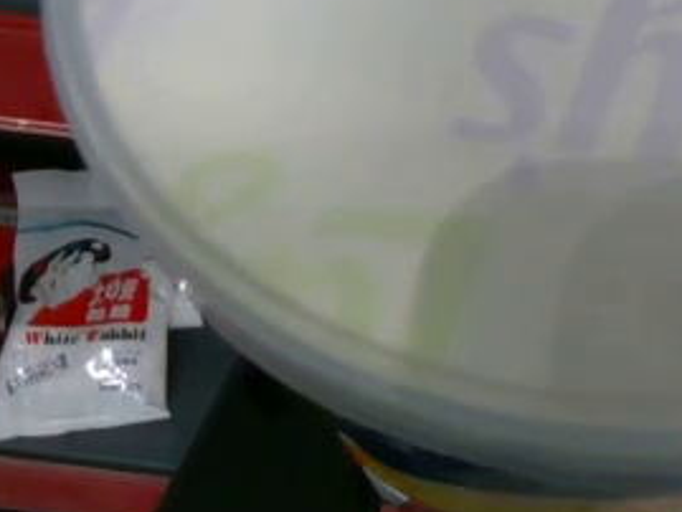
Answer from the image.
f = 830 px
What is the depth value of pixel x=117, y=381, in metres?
0.648 metres
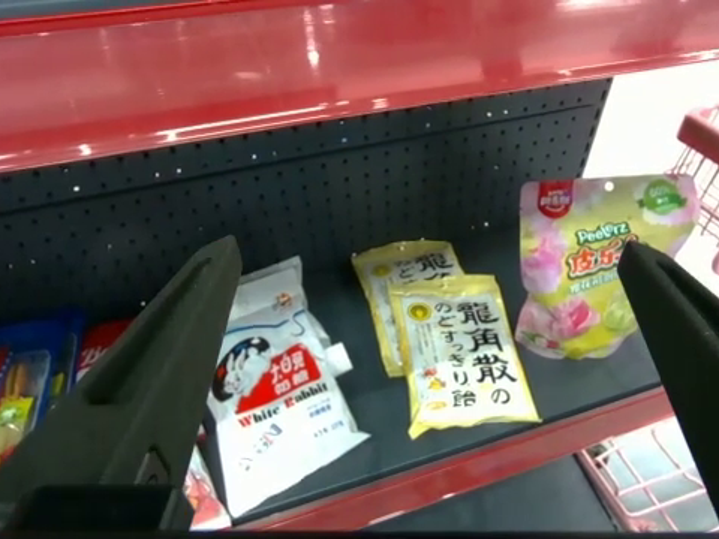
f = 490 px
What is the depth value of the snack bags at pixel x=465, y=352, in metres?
0.515 metres
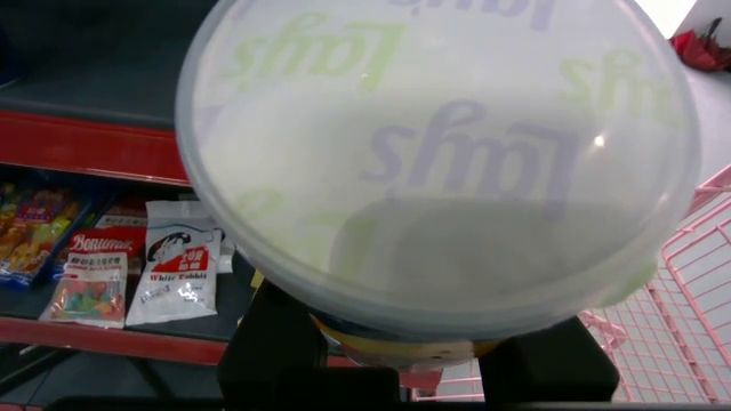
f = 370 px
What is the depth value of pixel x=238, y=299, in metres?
0.626 metres
